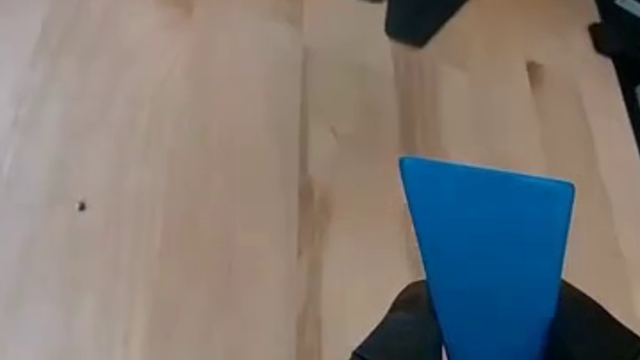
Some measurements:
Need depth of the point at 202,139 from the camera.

0.219 metres

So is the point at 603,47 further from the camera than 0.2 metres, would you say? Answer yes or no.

yes

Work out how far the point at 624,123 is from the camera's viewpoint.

0.352 metres

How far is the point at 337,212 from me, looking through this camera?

0.227 metres

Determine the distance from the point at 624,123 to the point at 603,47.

0.064 metres

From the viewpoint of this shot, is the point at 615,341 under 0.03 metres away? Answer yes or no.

no

